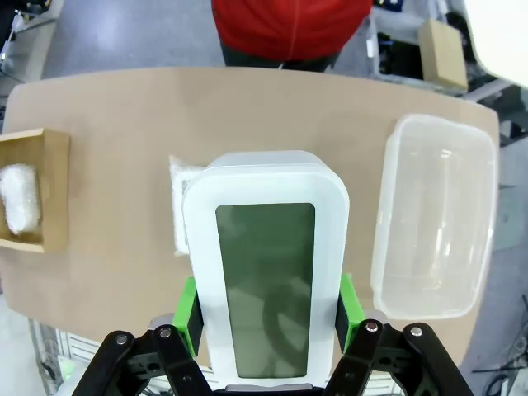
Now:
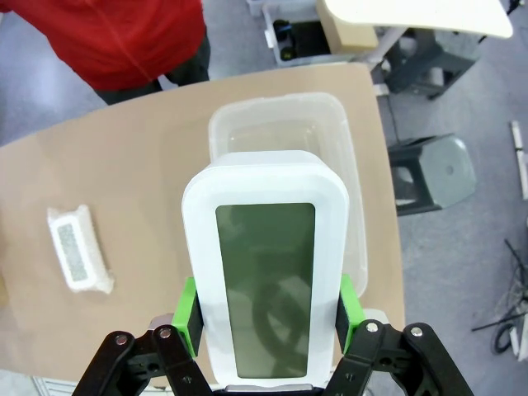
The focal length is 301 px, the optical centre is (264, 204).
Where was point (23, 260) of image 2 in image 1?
[107, 204]
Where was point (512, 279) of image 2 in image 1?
[519, 333]
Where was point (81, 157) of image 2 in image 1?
[222, 111]
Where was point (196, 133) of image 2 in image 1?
[358, 127]
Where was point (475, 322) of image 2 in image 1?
[477, 364]
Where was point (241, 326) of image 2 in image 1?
moved
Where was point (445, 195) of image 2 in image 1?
[496, 239]
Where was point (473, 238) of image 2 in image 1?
[497, 285]
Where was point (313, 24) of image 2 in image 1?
[412, 47]
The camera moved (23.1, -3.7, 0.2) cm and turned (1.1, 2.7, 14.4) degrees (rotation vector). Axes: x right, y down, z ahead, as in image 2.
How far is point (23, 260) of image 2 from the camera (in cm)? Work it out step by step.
Same point in image 1: (107, 204)
Lens distortion: too large to triangulate
Depth ≈ 52.9 cm
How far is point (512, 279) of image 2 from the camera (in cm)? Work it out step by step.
Same point in image 1: (519, 333)
Lens distortion: too large to triangulate
Depth ≈ 150.2 cm
